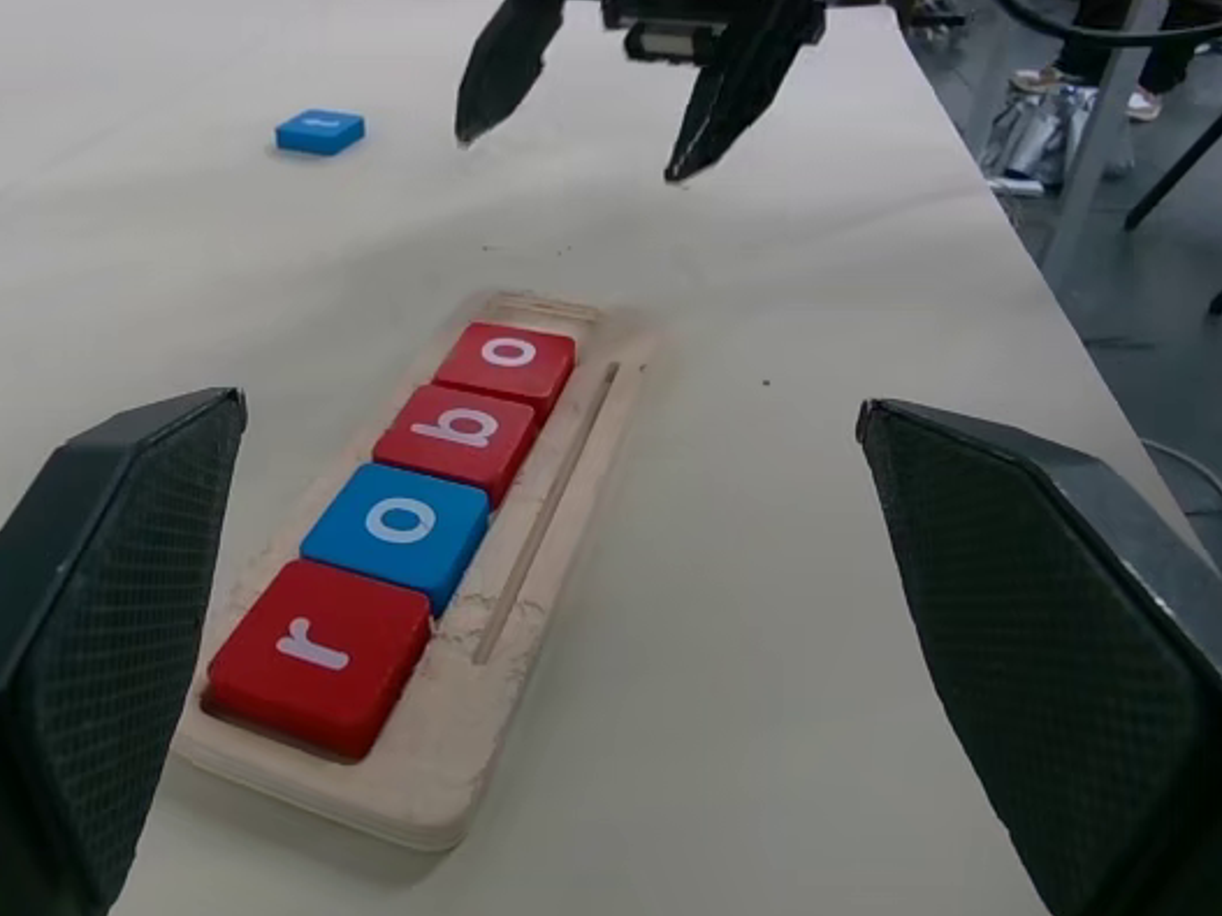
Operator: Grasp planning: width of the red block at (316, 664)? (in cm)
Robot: 2.9 centimetres
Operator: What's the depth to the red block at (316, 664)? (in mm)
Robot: 143 millimetres
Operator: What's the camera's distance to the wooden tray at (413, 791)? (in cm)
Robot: 13.1 centimetres
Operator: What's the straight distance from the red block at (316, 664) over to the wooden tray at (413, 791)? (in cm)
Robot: 2.5 centimetres
